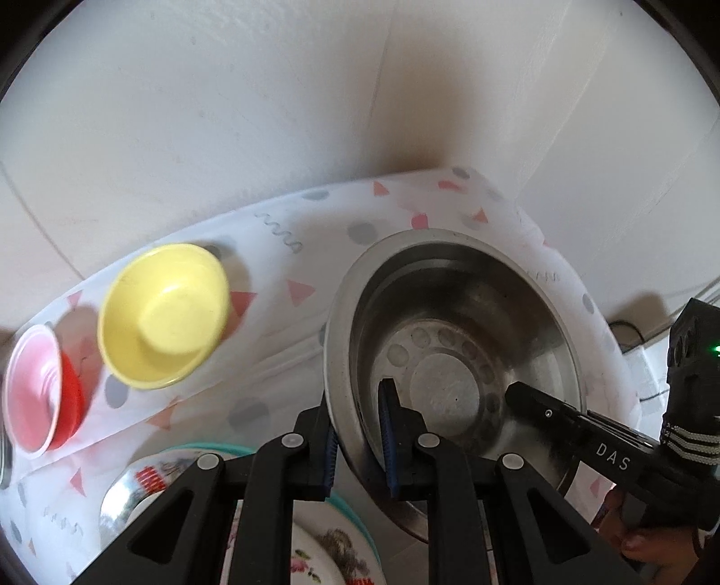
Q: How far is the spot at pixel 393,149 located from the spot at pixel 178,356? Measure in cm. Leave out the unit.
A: 34.0
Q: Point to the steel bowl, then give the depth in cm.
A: 450,351, 16.5 centimetres
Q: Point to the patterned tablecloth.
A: 279,270
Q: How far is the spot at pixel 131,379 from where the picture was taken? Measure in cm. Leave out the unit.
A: 13.5
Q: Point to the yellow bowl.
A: 164,315
